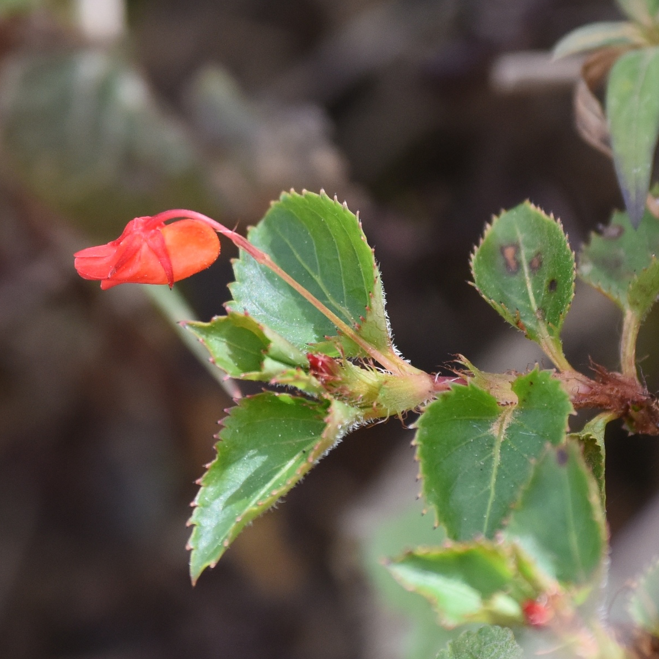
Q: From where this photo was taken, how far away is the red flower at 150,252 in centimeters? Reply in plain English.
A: Around 14.1 centimetres.
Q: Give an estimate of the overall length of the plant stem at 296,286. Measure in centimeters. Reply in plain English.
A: Around 3.0 centimetres, longest side.
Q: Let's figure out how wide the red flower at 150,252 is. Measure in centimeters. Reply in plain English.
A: 0.7 centimetres wide.
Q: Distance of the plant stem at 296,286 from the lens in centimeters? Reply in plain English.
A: That's 14.1 centimetres.
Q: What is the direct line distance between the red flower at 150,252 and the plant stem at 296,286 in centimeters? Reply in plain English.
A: I get 1.5 centimetres.
